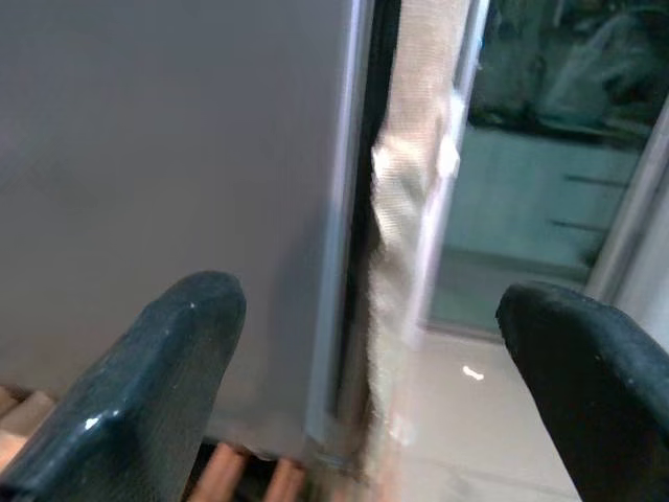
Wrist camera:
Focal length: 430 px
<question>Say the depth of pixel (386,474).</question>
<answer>That's 283 millimeters.</answer>
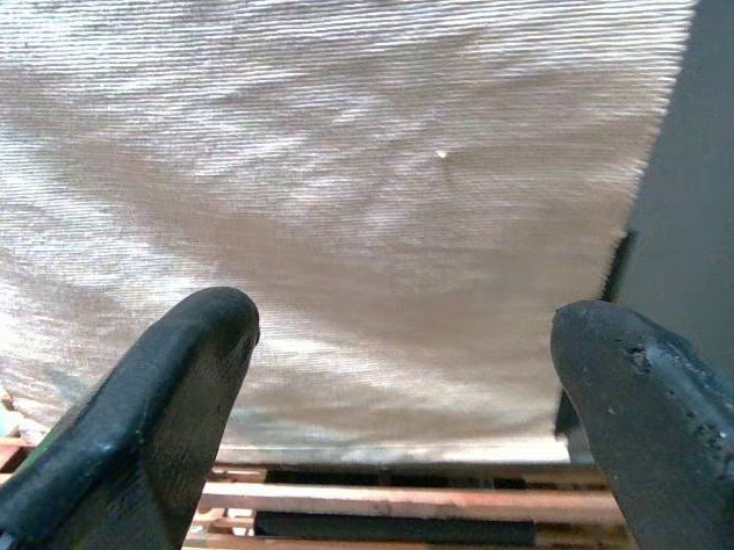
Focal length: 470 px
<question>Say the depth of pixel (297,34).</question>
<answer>That's 163 millimeters.</answer>
